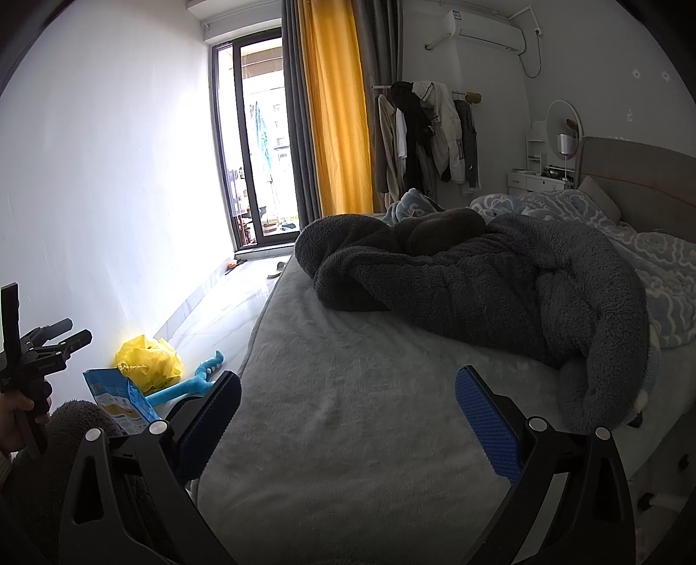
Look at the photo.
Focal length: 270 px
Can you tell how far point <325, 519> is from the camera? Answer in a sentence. The camera sees point <325, 519> at a depth of 18.1 centimetres.
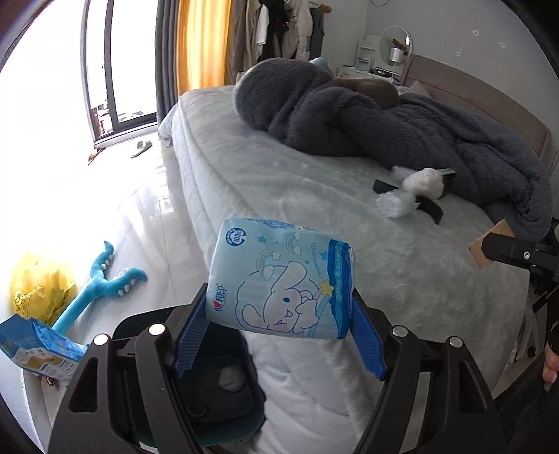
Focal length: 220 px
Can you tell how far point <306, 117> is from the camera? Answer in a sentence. The camera sees point <306, 117> at a depth of 30.8 centimetres.
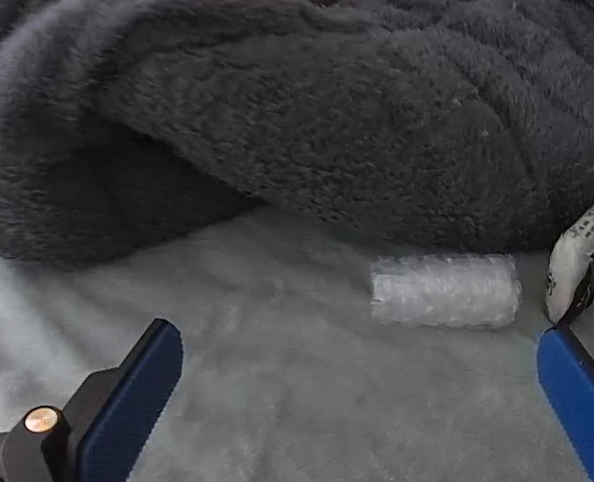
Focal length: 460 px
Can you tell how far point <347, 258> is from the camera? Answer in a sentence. The camera sees point <347, 258> at a depth of 23.2 centimetres.
